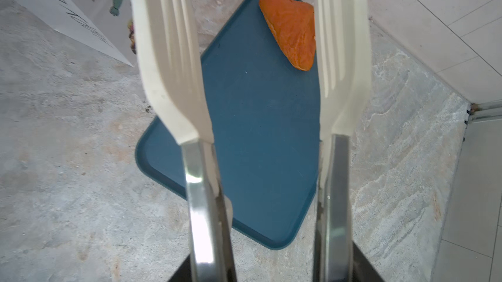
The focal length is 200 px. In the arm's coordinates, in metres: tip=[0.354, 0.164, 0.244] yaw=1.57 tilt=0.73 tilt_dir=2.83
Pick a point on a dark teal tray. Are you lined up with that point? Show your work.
Dark teal tray: at (262, 96)
Where the gripper would land if lowered straight down: (230, 188)
Gap right in the image ≈ 0.047 m
Gap up in the image ≈ 0.141 m
Image right, in the arm's axes = (cos(yaw), sin(yaw)) = (cos(1.57), sin(1.57)) = (0.001, 1.000)
Image up, in the arm's axes = (-sin(yaw), cos(yaw)) = (-1.000, 0.001)
Move = gap right × image right + gap up × image up = 0.047 × (0.001, 1.000) + 0.141 × (-1.000, 0.001) = (-0.141, 0.047) m
Goal = tip + move = (0.354, 0.164) + (-0.141, 0.047) = (0.213, 0.211) m
Length of the move = √((-0.141)² + 0.047²) = 0.149 m
Lined up (within 0.02 m)? 0.149 ≥ 0.02, so no
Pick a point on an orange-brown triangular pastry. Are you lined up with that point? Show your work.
Orange-brown triangular pastry: at (288, 14)
Where the gripper would land if lowered straight down: (230, 188)
Gap right in the image ≈ 0.078 m
Gap up in the image ≈ 0.262 m
Image right, in the arm's axes = (cos(yaw), sin(yaw)) = (cos(1.57), sin(1.57)) = (0.001, 1.000)
Image up, in the arm's axes = (-sin(yaw), cos(yaw)) = (-1.000, 0.001)
Move = gap right × image right + gap up × image up = 0.078 × (0.001, 1.000) + 0.262 × (-1.000, 0.001) = (-0.262, 0.078) m
Goal = tip + move = (0.354, 0.164) + (-0.262, 0.078) = (0.092, 0.242) m
Length of the move = √((-0.262)² + 0.078²) = 0.273 m
Lined up (within 0.02 m)? 0.273 ≥ 0.02, so no
